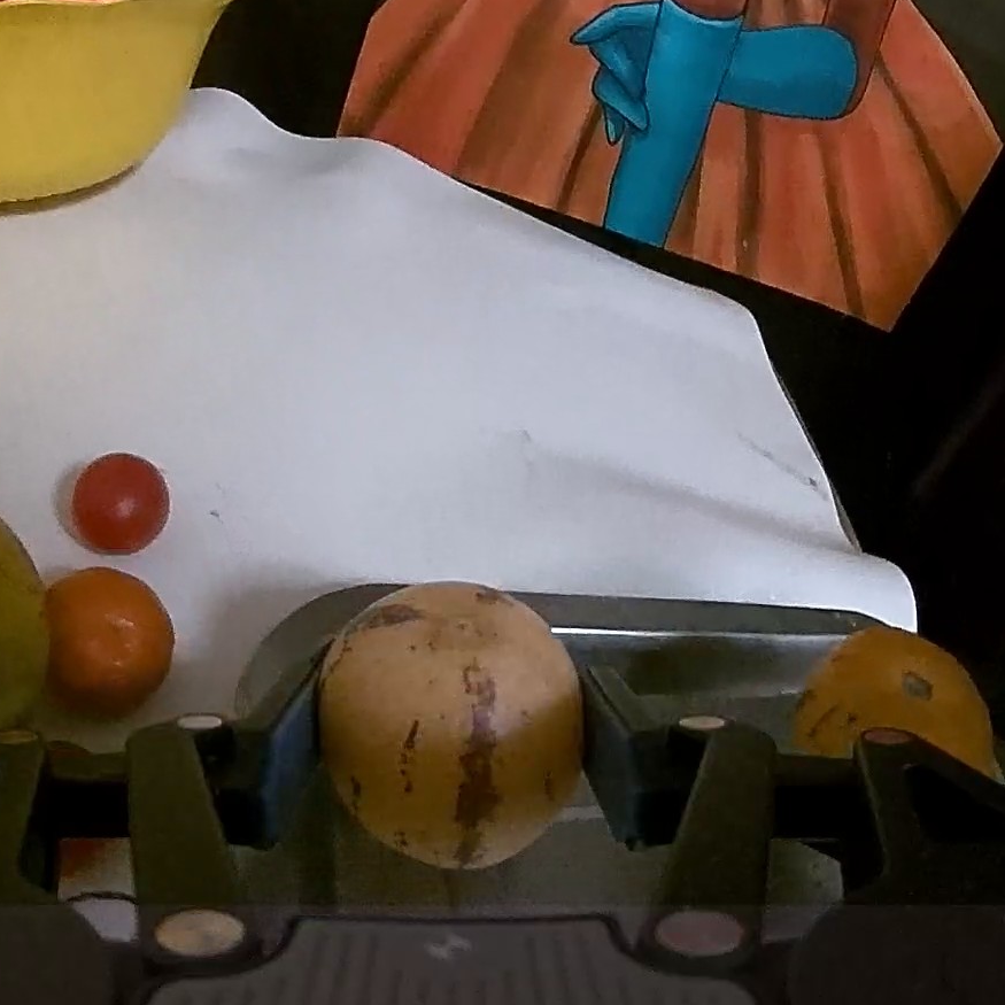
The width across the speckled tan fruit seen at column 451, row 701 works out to 4.2 centimeters.
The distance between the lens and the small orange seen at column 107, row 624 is 15.6 centimeters.
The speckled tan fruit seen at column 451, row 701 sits 12.5 centimeters from the camera.
